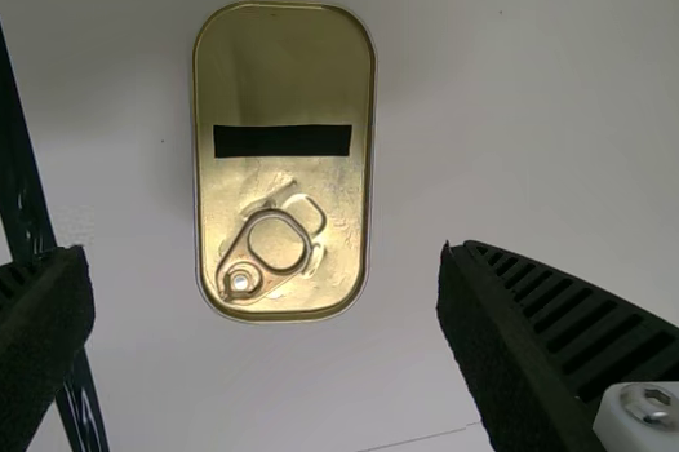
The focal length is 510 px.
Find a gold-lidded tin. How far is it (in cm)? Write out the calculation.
Position in the image: (284, 84)
Edge pixels: (277, 321), (285, 1)
Span in the image = √((285 - 277)² + (321 - 1)²) = 320 px
Real span ≈ 10.1 cm
Distance = focal length × real span / span in the image = 510 × 10.1 / 320 = 16.1 cm
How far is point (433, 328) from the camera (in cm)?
23.5
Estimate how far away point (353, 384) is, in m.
0.236
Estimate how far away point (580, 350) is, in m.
0.076
